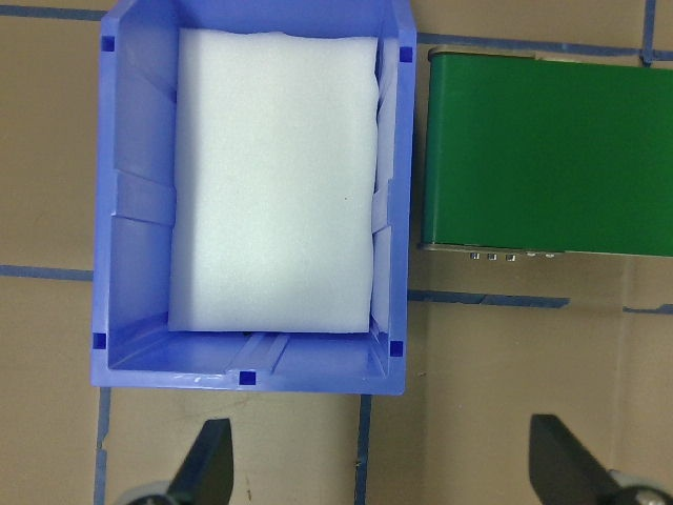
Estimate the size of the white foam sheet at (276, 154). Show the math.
True size ≈ 25.1 cm
Edges: (269, 330), (281, 34)
Apparent size = √((281 − 269)² + (330 − 34)²) = 296 px
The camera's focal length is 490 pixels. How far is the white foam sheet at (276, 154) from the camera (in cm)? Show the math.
Depth = focal length × true size ÷ apparent size = 490 × 25.1 ÷ 296 = 41.6 cm
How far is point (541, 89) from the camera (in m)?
0.38
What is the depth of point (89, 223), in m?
0.44
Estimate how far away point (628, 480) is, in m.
0.45
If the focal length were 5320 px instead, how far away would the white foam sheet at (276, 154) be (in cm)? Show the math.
Depth = focal length × true size ÷ apparent size = 5320 × 25.1 ÷ 296 = 451.1 cm
